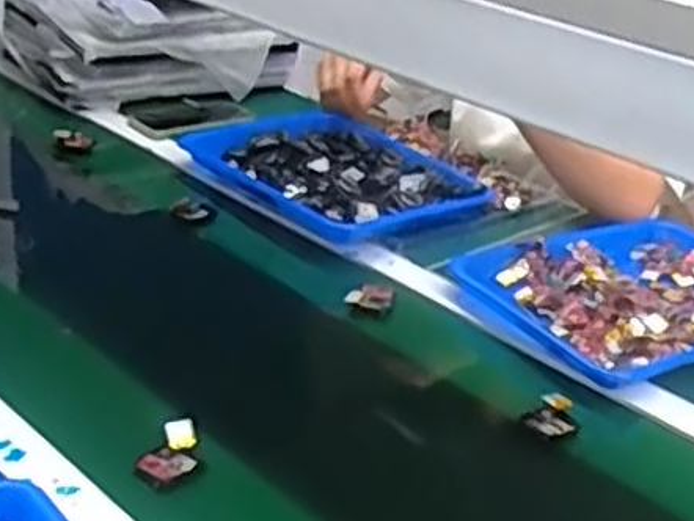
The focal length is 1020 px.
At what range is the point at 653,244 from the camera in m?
1.084

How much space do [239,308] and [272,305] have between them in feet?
0.157

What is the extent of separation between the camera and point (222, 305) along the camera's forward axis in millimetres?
1067

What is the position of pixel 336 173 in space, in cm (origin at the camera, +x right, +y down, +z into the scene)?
(-1.0, -9.7, 113.2)

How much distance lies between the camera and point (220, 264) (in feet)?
3.486

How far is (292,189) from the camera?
1.107m

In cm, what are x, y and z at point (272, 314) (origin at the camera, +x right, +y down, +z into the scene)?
(-8.2, 6.0, 114.2)

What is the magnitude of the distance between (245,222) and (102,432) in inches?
11.47

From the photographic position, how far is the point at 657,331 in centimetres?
90.2

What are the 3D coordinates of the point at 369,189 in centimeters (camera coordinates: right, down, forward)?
(2.6, -7.8, 110.7)

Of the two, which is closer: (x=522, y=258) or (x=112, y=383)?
(x=112, y=383)

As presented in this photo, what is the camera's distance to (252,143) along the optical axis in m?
1.200

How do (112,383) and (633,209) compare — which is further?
(633,209)

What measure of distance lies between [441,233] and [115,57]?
50.8 centimetres

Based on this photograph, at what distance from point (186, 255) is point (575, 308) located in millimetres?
408

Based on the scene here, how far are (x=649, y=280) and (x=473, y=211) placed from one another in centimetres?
21.2

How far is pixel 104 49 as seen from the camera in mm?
1293

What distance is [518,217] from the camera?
3.778ft

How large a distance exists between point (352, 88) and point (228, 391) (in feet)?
1.192

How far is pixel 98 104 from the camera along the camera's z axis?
1358 millimetres
